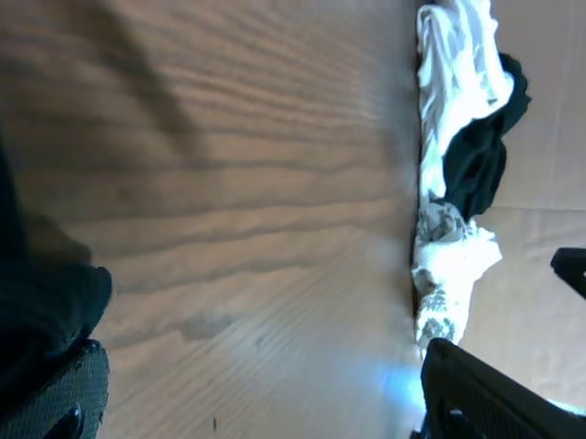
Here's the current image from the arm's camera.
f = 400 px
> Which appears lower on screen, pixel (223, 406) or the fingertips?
pixel (223, 406)
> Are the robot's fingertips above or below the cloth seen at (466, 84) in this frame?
below
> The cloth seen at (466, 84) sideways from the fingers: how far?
right by 21.6cm
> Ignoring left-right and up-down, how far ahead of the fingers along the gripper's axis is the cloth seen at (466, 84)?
35.6cm
